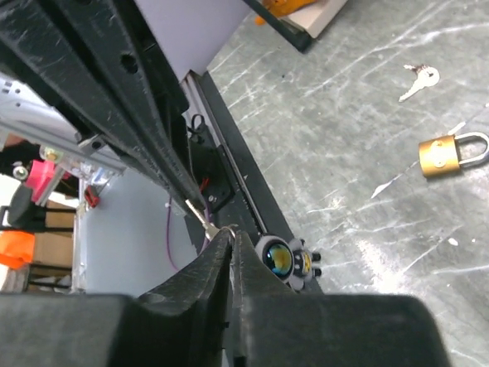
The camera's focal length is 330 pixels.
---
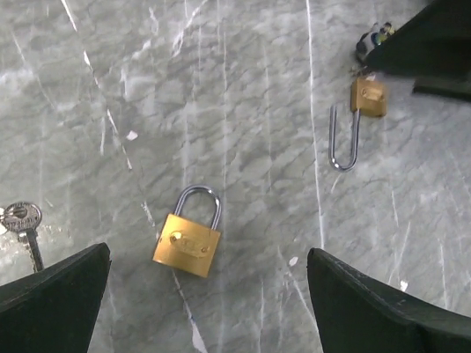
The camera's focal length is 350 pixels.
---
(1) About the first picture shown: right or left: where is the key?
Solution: right
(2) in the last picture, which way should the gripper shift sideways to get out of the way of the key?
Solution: right
